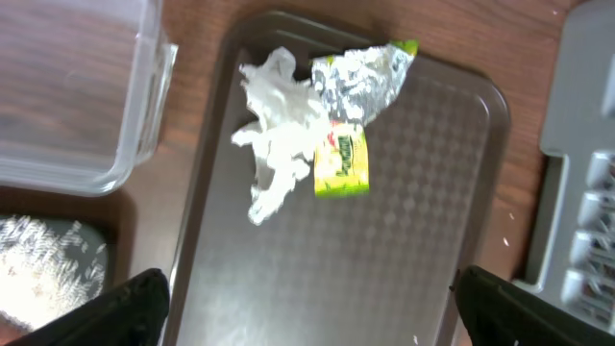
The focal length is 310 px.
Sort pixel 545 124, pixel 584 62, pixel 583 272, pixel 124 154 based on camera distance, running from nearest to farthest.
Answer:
pixel 124 154 < pixel 583 272 < pixel 584 62 < pixel 545 124

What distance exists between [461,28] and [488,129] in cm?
11.1

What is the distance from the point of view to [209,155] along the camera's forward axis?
0.278 metres

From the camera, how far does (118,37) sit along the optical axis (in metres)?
0.256

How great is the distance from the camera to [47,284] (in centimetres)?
25.7

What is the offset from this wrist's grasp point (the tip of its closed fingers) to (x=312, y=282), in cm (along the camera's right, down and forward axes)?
(0.4, 7.4, 21.5)

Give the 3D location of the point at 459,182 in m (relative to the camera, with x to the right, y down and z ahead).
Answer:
(0.163, 0.009, 0.337)

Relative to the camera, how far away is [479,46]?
0.331 meters

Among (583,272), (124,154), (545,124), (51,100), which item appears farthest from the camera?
(545,124)

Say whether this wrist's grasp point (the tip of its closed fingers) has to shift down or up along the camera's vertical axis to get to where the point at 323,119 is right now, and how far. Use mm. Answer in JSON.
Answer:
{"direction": "up", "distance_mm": 79}

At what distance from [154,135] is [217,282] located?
14.4 centimetres

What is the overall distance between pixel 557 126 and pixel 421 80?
16.9 centimetres

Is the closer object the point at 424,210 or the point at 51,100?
the point at 51,100

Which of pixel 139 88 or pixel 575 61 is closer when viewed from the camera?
pixel 139 88

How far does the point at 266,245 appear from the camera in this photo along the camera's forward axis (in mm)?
297

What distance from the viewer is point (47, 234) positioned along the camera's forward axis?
0.255m

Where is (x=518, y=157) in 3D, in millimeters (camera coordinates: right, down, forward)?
(239, -19, 354)

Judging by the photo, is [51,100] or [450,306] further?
[450,306]

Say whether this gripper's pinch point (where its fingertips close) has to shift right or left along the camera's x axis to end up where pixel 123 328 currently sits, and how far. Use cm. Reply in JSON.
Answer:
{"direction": "left", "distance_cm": 4.4}

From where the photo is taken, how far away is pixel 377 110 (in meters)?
0.289

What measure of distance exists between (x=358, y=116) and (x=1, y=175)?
0.829 ft

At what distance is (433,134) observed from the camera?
0.325 m

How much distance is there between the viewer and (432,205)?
332 millimetres

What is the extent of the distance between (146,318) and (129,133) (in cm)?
12.9

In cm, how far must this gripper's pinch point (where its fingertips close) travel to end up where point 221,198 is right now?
20.4

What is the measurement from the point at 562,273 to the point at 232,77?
0.379 meters

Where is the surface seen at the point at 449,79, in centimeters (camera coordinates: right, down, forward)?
(14.4, -9.7, 32.0)
